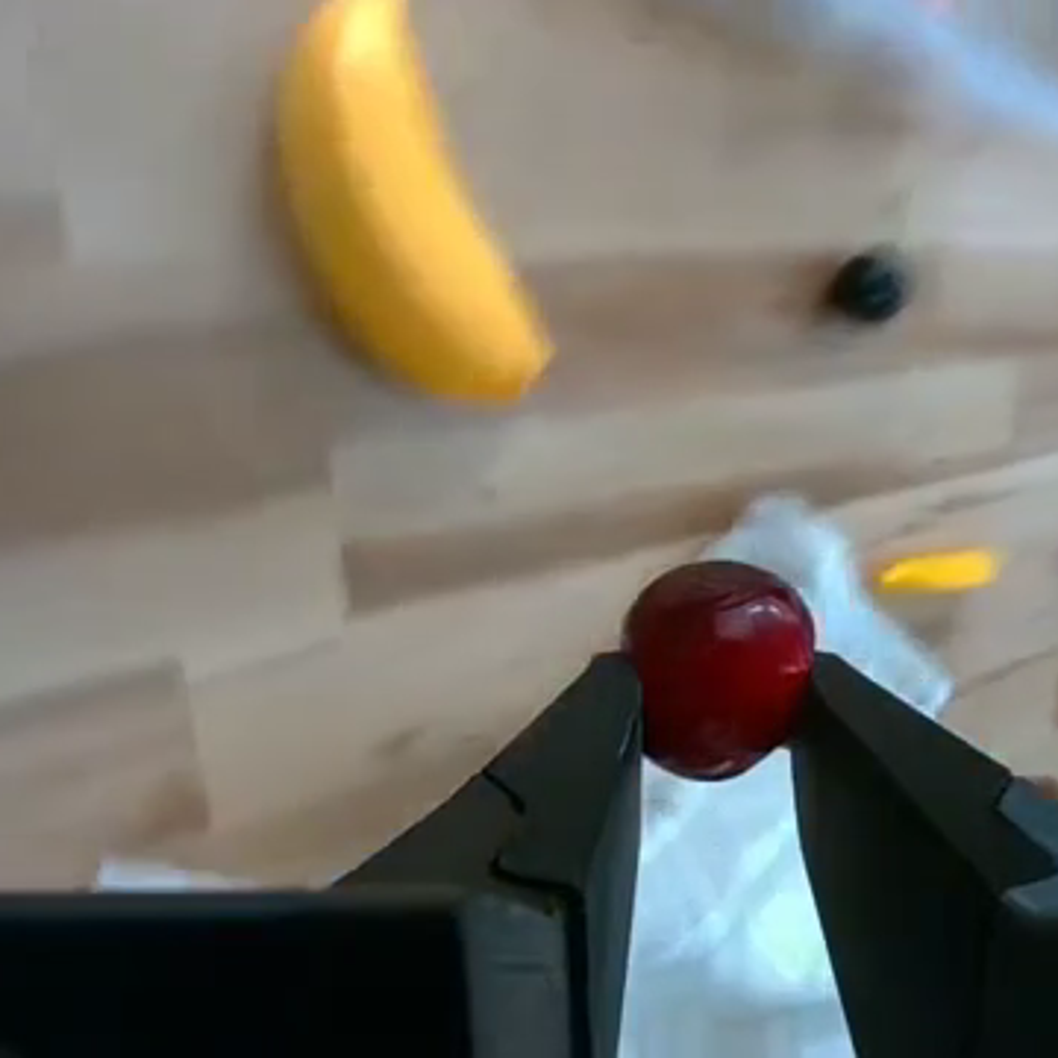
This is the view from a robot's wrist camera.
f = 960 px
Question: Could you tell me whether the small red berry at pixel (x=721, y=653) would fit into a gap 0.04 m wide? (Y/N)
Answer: Y

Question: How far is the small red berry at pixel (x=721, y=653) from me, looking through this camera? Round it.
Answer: approx. 10 cm

